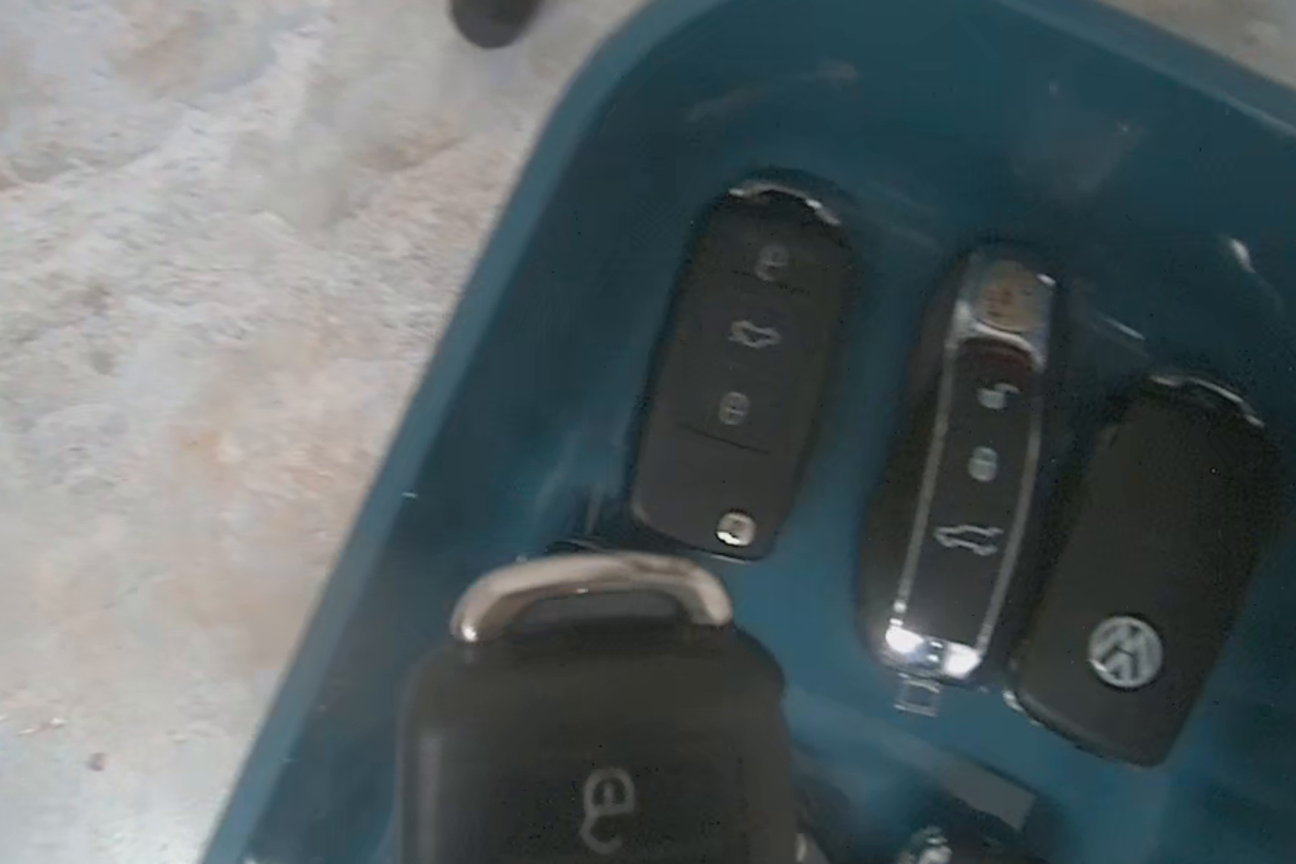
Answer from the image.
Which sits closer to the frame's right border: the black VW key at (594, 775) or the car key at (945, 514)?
the car key
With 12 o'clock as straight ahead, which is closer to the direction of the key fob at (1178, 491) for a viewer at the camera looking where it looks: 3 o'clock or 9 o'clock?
3 o'clock
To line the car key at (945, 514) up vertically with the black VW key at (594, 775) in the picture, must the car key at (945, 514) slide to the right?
no
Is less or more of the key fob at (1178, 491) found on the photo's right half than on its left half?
more
